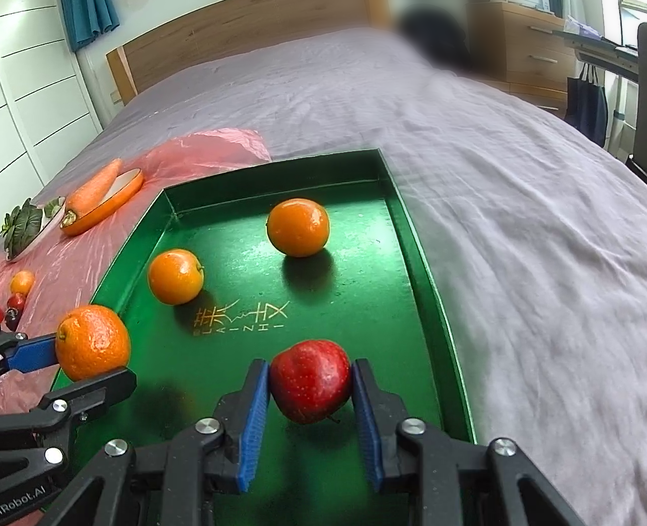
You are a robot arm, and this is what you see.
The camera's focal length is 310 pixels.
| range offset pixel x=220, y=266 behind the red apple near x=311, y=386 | 122 millimetres. |
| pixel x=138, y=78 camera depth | 1321 millimetres. |
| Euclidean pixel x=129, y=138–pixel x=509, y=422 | 1038 millimetres. |
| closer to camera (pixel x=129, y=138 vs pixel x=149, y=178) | Pixel x=149, y=178. |
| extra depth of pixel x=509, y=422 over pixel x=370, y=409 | 22 millimetres. |
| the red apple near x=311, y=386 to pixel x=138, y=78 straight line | 1957 millimetres. |
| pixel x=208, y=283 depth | 212 millimetres. |
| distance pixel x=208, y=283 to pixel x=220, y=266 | 18 millimetres. |
